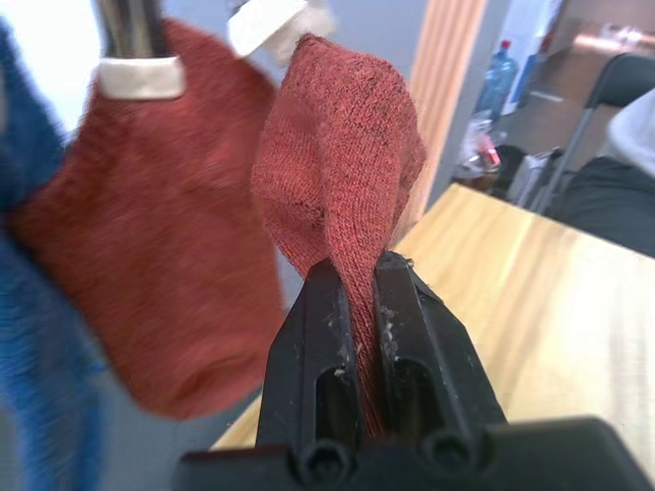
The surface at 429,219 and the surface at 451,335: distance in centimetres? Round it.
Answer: 34 centimetres
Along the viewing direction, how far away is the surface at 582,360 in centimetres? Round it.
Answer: 28 centimetres
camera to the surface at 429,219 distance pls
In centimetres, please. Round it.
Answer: 39 centimetres
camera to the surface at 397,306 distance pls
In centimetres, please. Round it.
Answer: 7 centimetres
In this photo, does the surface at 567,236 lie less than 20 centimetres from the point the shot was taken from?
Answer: no
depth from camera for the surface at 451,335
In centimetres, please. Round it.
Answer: 7 centimetres
